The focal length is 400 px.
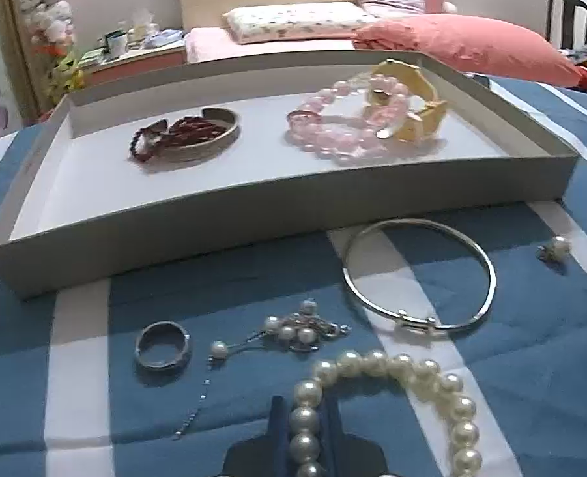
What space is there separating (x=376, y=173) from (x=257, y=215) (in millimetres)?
55

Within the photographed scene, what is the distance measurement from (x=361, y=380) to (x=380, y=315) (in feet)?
0.10

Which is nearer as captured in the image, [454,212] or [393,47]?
[454,212]

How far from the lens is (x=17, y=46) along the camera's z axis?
1.54 metres

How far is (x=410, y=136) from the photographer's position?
0.829ft

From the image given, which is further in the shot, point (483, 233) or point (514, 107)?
point (514, 107)

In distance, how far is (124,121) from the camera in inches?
11.89

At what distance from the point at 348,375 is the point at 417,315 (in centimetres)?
4.1

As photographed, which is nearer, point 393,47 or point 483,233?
point 483,233

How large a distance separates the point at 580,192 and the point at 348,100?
0.643 feet

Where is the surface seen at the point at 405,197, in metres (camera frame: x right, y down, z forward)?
(0.053, -0.021, 0.188)

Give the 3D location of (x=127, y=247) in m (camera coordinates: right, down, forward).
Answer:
(-0.071, 0.002, 0.161)

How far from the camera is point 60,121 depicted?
0.874ft

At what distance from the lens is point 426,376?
0.13 m

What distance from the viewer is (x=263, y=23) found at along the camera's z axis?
1.59 metres

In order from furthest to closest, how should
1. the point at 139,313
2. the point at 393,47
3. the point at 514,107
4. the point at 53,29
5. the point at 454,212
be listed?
the point at 53,29, the point at 393,47, the point at 514,107, the point at 454,212, the point at 139,313

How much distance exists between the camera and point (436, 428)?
0.12 metres

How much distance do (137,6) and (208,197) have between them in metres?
2.14

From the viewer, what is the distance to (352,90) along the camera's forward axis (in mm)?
284

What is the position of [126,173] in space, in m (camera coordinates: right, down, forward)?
(-0.105, -0.044, 0.237)

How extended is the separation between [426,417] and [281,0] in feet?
7.24

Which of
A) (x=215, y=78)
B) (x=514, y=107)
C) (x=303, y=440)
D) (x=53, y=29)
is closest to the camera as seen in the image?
(x=303, y=440)

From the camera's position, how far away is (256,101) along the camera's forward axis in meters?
0.32
